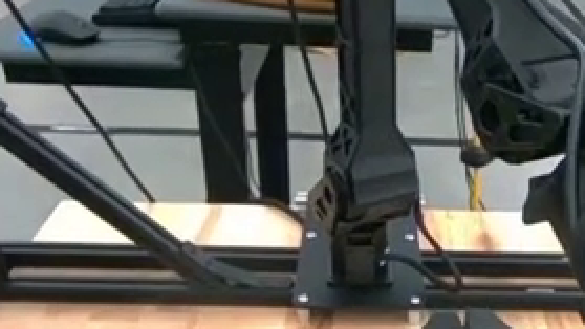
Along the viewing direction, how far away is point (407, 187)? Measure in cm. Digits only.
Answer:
60
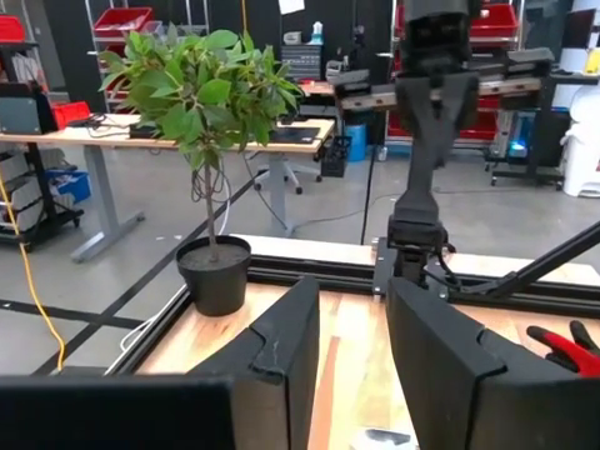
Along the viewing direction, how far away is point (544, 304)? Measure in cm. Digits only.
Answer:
64
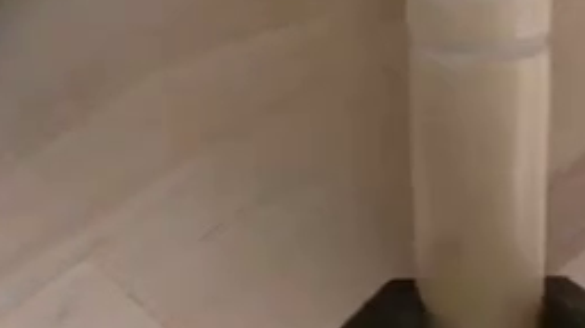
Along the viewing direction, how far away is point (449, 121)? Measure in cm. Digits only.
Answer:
9
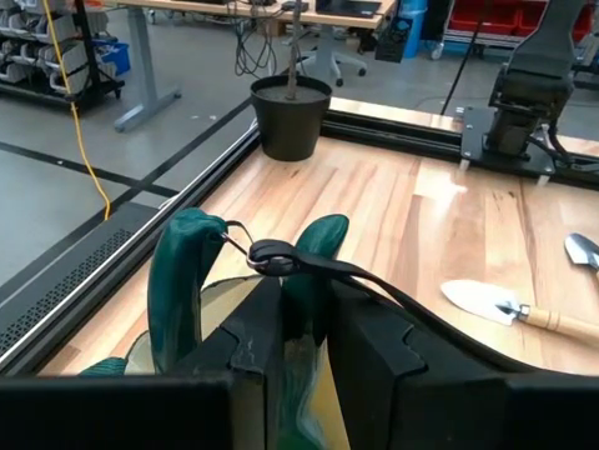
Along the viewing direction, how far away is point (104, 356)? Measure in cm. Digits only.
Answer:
33
